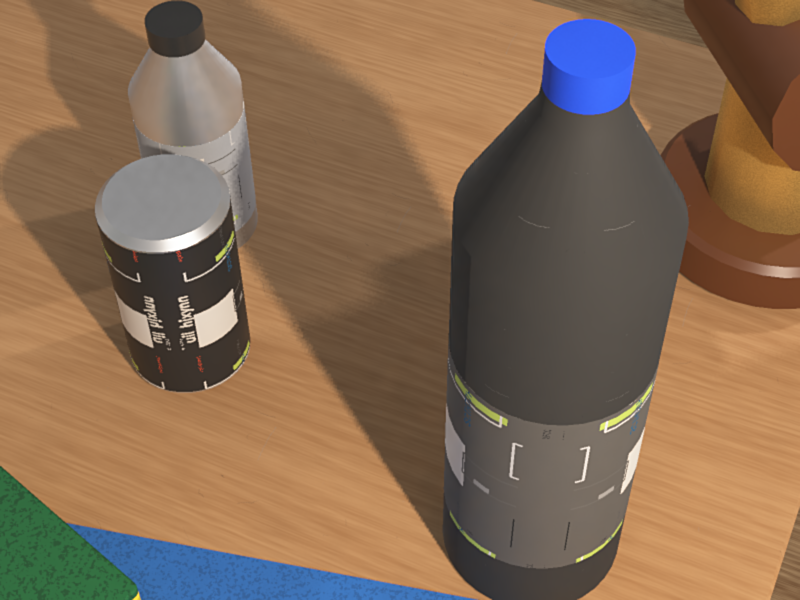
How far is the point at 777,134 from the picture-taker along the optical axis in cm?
69.7

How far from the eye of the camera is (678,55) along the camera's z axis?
0.943 meters

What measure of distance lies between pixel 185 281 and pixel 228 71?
5.16 inches

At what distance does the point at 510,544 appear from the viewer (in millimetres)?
642

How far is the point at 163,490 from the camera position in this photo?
2.397ft

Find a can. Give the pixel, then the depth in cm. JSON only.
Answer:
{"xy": [175, 271], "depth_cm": 68.9}

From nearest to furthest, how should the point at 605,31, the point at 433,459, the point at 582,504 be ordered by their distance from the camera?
the point at 605,31 < the point at 582,504 < the point at 433,459

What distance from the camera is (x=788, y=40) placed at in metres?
0.678

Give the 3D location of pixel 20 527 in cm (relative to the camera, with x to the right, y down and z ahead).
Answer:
(-17.9, 10.7, 67.1)

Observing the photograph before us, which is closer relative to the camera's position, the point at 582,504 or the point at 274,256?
the point at 582,504

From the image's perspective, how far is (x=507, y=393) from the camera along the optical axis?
1.832 feet

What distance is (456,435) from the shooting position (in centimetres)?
61.6

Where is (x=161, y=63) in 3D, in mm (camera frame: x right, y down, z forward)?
(-124, -123, 739)

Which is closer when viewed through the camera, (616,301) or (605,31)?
(605,31)

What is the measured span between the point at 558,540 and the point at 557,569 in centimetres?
2.7

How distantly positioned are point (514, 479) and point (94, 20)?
522mm

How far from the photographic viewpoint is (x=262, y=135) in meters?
0.897

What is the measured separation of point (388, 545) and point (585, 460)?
15.7 centimetres
